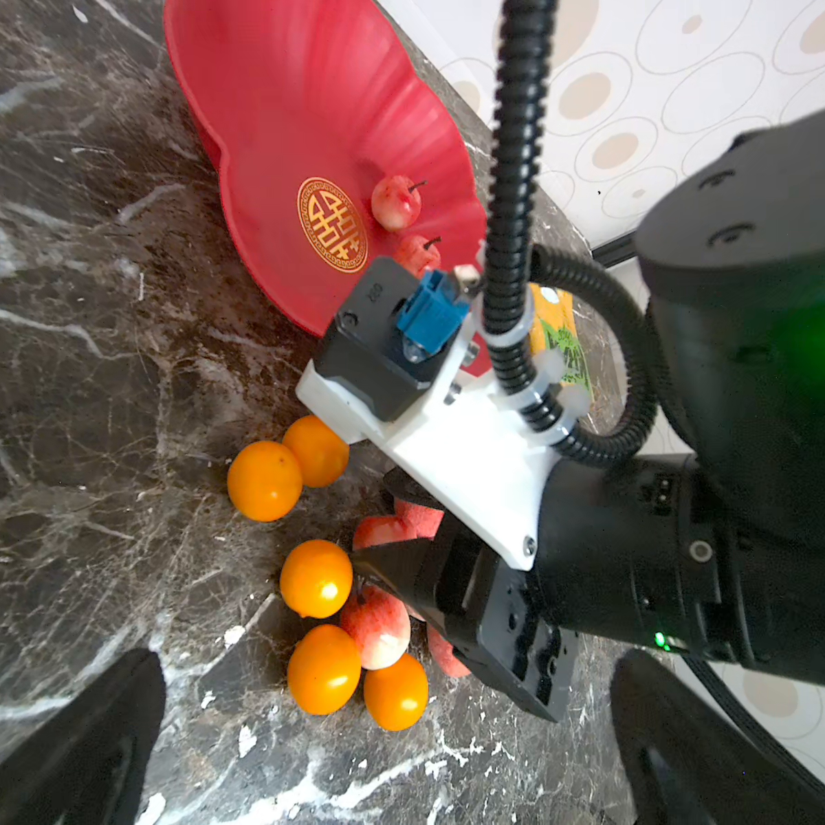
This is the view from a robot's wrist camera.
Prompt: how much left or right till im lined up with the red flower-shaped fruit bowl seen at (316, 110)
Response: Roughly 4.5 centimeters left.

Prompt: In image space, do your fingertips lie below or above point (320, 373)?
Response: In the photo, the fingertips are below point (320, 373).

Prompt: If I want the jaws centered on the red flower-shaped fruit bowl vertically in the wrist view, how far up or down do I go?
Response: Move 11.7 centimeters up.

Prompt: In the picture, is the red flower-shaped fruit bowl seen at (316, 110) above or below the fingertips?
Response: In the picture, the red flower-shaped fruit bowl seen at (316, 110) is above the fingertips.

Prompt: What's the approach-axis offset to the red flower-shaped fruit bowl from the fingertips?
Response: Roughly 29.7 centimeters.

